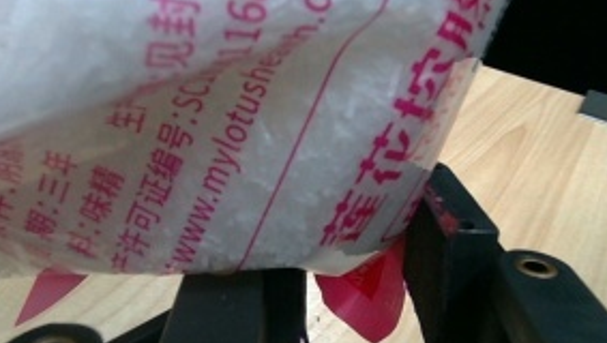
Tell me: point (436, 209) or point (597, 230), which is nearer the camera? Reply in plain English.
Of point (436, 209) and point (597, 230), the one in front from the camera's view is point (436, 209).

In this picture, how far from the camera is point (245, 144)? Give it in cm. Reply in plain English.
The depth of point (245, 144) is 5.8 cm.

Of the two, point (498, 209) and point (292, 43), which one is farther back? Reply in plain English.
Given point (498, 209) and point (292, 43), the farther one from the lens is point (498, 209).

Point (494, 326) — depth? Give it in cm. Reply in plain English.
The distance from the camera to point (494, 326) is 7.2 cm.

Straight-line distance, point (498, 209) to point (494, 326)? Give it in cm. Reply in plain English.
The real-world distance between point (498, 209) and point (494, 326) is approximately 17.6 cm.

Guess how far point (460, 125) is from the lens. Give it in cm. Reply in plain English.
The range from the camera to point (460, 125) is 30.2 cm.

